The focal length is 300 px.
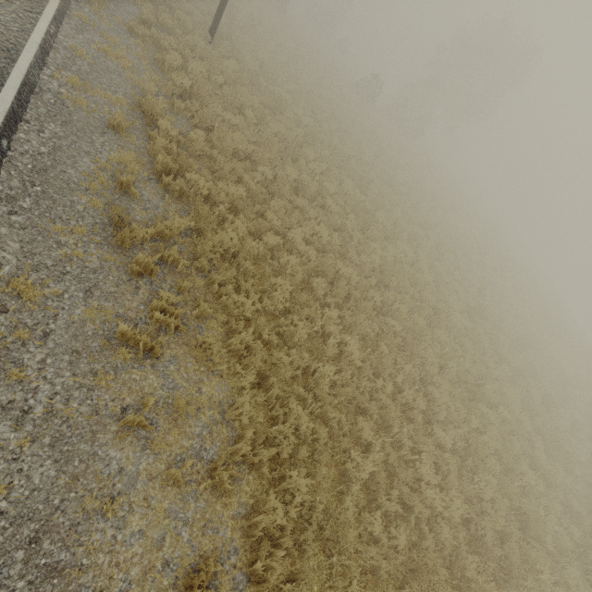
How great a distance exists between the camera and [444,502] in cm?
588

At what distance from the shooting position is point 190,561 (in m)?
3.50

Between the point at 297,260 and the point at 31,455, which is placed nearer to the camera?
the point at 31,455

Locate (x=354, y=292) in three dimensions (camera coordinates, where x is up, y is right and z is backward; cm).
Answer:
(10, 174, -877)

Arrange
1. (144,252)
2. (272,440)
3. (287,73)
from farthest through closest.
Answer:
(287,73) → (144,252) → (272,440)

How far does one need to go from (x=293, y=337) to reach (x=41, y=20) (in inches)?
383

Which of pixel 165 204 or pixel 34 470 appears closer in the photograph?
pixel 34 470

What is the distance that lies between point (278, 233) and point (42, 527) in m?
7.37

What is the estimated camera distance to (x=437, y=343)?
10.1 meters

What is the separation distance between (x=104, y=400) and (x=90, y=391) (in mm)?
217

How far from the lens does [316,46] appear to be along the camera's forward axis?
1357 inches

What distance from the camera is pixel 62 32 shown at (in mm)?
7602

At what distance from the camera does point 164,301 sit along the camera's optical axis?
502 centimetres

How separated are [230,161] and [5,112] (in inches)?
188

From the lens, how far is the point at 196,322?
5160 mm

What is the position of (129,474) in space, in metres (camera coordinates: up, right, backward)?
(-2.17, -2.02, -3.61)

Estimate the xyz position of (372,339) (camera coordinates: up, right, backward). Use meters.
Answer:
(-1.28, 2.23, -8.63)

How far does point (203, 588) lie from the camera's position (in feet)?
11.1

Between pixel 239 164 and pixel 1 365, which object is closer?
pixel 1 365

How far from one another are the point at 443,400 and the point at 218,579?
6.40 m

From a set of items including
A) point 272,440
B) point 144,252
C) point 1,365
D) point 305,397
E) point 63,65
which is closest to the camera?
point 1,365

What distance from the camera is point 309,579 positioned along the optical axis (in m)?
4.30
